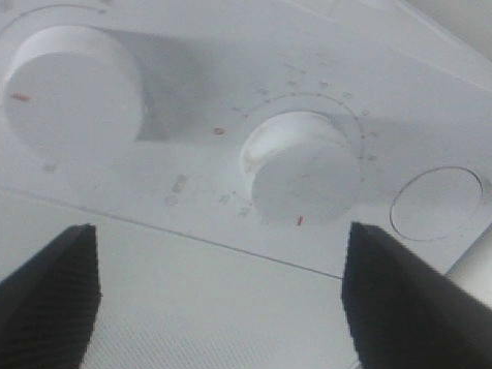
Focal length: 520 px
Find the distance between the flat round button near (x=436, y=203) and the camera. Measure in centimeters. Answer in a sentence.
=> The camera is separated from the flat round button near (x=436, y=203) by 18.9 cm.
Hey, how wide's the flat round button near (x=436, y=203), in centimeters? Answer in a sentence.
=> The width of the flat round button near (x=436, y=203) is 3.4 cm.
